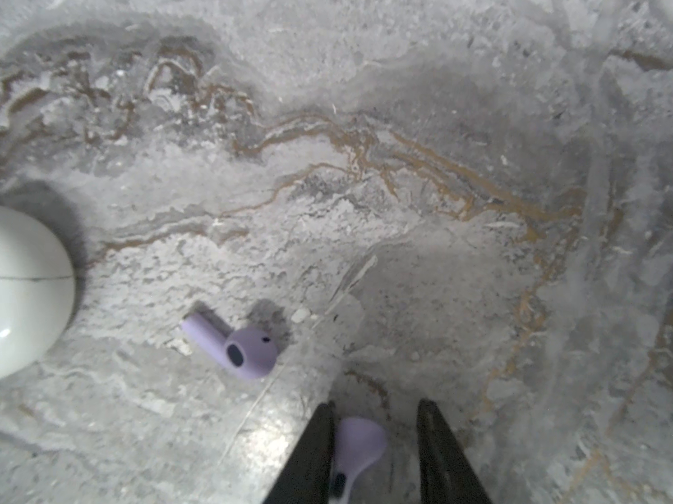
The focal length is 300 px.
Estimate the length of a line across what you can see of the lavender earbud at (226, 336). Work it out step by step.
Actual span ≈ 3.1 cm
Endpoints: (193, 313), (272, 368)
Span in pixels = √((272 − 193)² + (368 − 313)²) = 96 px
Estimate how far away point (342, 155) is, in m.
0.101
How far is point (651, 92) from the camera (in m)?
0.099
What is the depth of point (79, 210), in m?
0.102
